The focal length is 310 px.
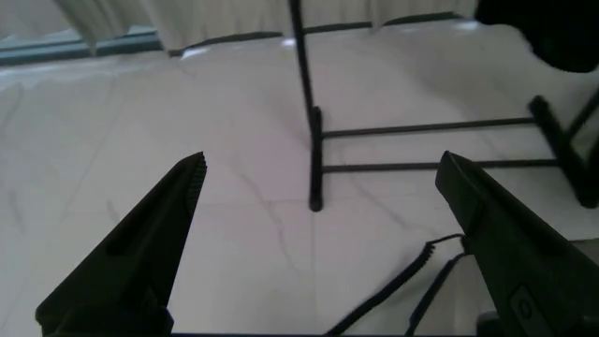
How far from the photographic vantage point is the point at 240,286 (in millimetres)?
755

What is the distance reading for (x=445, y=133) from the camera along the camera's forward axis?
979mm

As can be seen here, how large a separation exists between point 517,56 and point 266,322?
1.299 metres

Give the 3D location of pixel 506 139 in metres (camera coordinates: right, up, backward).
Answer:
(0.647, 0.094, -0.938)

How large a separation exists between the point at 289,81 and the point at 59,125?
95.7 centimetres

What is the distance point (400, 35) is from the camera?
133.6 centimetres

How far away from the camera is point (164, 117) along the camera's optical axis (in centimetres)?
118.6

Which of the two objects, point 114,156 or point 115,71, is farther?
point 115,71

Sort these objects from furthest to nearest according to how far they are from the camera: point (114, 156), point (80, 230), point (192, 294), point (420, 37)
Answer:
1. point (420, 37)
2. point (114, 156)
3. point (80, 230)
4. point (192, 294)

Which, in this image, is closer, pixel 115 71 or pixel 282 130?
pixel 282 130

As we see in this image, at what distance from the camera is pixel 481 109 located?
40.23 inches

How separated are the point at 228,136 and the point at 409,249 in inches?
27.28

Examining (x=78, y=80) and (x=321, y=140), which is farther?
(x=78, y=80)

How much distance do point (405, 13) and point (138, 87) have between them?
4.024 ft

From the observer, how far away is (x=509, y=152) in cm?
90.6

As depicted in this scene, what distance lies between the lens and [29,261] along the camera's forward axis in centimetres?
85.9

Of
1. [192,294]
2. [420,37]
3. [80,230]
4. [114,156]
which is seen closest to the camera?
[192,294]

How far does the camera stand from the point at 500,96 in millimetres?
1052

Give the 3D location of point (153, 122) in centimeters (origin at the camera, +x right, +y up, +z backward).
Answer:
(-55.8, 18.3, -117.7)

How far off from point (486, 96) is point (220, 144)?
0.943 metres

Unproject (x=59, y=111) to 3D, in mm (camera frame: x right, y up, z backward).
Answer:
(-1018, 245, -1288)

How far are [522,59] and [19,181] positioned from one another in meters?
1.902

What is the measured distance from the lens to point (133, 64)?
1437mm
